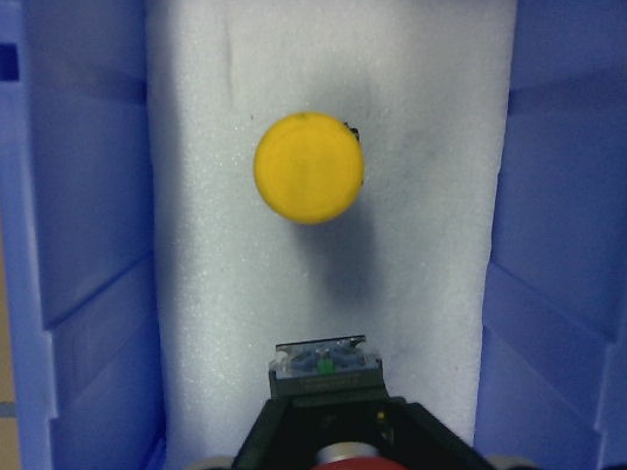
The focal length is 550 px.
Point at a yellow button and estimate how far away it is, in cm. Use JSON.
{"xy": [309, 156], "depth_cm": 18.6}
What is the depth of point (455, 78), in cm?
25.6
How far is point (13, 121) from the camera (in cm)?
15.7
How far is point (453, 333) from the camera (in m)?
0.28
